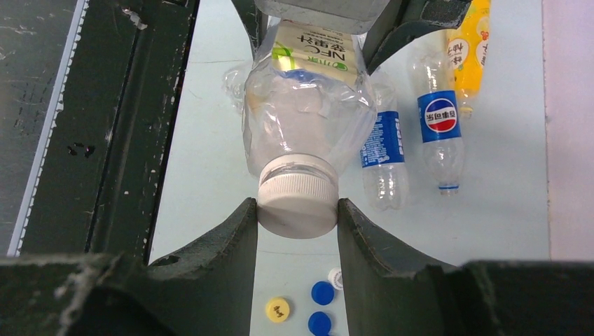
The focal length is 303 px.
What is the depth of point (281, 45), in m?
0.175
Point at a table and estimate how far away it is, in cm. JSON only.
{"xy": [211, 161], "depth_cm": 39.5}
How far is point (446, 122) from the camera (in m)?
0.469
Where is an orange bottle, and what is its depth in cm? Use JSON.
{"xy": [471, 49], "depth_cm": 49.7}
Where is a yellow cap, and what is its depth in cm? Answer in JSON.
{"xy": [278, 308], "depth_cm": 38.9}
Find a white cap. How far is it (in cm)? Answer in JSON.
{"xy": [297, 199], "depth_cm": 13.7}
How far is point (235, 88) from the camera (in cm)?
41.8
